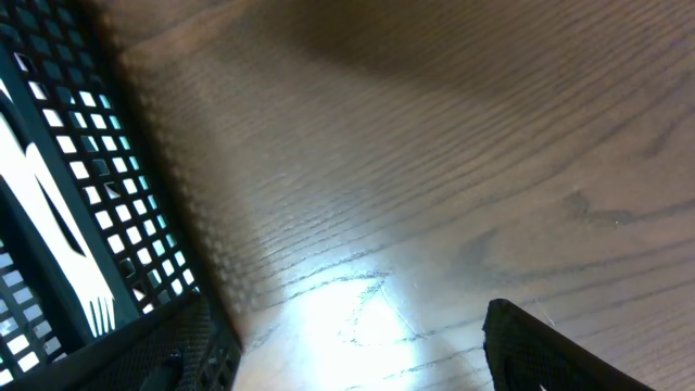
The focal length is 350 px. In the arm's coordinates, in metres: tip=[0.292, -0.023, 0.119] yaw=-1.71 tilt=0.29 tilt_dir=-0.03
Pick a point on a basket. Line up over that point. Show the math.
Basket: at (65, 163)
Where the gripper would land: (351, 219)
Error right in the picture ≈ -0.113 m
Error up in the picture ≈ 0.039 m
Picture right, in the arm's axes = (cos(yaw), sin(yaw)) = (cos(-1.71), sin(-1.71)) = (-0.139, -0.990)
Picture up, in the arm's axes = (-sin(yaw), cos(yaw)) = (0.990, -0.139)
Move = error right × picture right + error up × picture up = -0.113 × (-0.139, -0.990) + 0.039 × (0.990, -0.139) = (0.054, 0.106) m
New position = tip + move = (0.292, -0.023) + (0.054, 0.106) = (0.346, 0.083) m
Length of the move = √(0.054² + 0.106²) = 0.119 m
Lined up before moving (within 0.02 m)? 0.119 ≥ 0.02, so no
